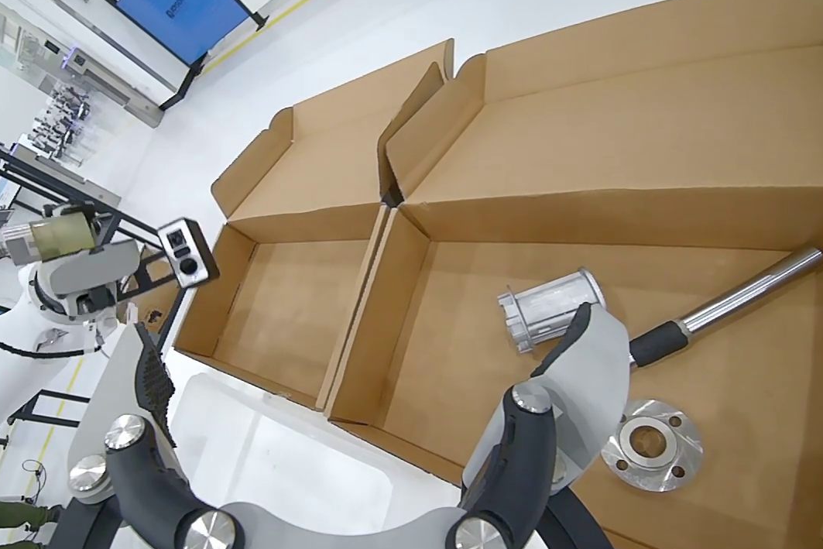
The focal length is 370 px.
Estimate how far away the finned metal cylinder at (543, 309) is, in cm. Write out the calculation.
Physical span ≈ 6.8 cm
Edges: (506, 327), (599, 285)
Span in the image = √((599 − 506)² + (327 − 285)²) = 102 px
Depth = focal length × physical span / span in the image = 370 × 6.8 / 102 = 24.7 cm
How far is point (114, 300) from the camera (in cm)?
29.9
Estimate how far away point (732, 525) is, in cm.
18.8
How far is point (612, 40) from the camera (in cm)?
34.1
